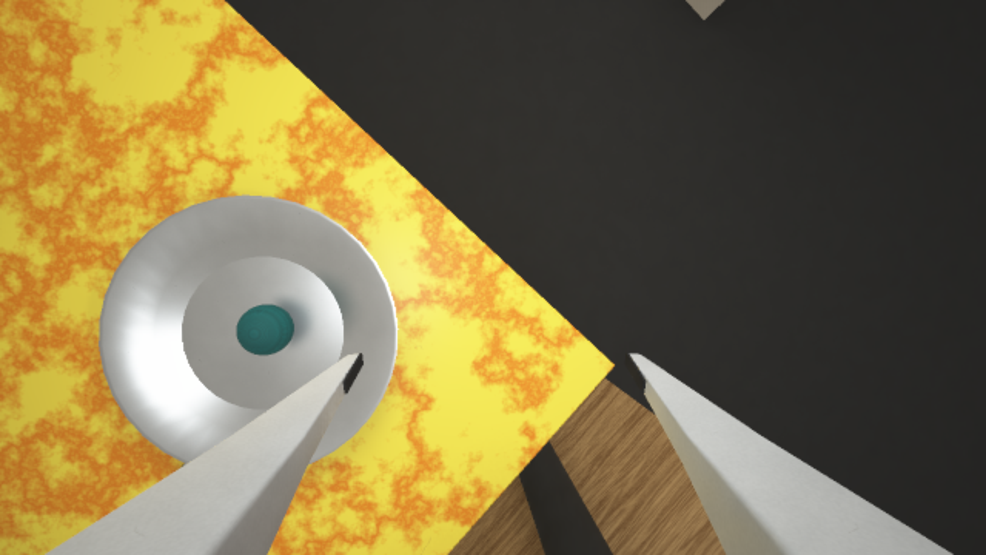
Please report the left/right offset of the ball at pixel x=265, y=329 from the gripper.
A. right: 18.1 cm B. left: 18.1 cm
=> B. left: 18.1 cm
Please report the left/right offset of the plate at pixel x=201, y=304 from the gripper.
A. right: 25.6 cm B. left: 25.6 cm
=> B. left: 25.6 cm
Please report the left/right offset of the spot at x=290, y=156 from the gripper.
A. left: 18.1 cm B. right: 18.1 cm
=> A. left: 18.1 cm
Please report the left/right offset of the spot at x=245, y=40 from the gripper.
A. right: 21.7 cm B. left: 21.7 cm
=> B. left: 21.7 cm
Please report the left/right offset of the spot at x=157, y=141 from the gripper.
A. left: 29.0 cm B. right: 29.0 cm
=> A. left: 29.0 cm
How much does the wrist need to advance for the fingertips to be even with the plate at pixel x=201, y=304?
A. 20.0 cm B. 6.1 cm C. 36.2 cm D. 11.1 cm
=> A. 20.0 cm
